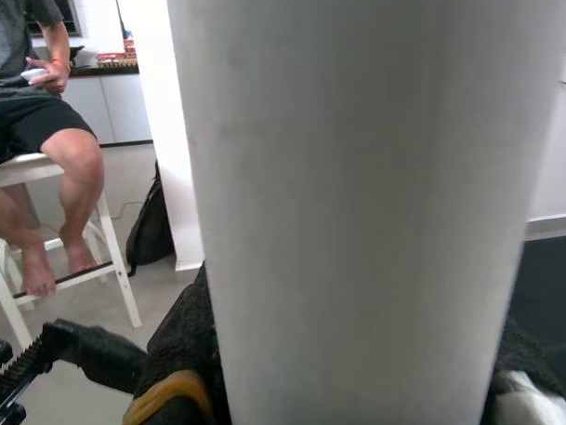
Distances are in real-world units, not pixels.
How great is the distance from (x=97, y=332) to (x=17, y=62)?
1426mm

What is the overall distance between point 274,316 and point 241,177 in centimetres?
2.0

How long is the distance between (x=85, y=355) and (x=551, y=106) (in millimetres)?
200

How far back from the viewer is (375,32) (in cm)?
3.8

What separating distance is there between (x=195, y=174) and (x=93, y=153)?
119.9 centimetres

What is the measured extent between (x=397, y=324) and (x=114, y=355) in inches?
6.55

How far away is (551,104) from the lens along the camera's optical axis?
0.147 feet

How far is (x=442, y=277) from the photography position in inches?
1.88

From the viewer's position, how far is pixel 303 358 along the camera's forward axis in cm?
5.4

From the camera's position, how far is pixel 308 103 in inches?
1.61

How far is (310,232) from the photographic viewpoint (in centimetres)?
4.6

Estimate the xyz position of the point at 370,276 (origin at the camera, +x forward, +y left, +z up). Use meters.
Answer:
(0.047, -0.011, -0.008)

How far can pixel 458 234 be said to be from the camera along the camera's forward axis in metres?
0.05

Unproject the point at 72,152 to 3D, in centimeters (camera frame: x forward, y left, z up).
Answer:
(107.7, 60.1, 17.4)

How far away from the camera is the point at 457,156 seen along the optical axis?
1.63 inches

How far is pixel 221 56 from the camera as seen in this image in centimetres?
4.3

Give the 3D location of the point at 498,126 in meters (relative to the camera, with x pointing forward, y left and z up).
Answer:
(0.041, -0.024, 0.010)

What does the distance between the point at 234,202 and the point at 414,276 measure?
0.03 metres
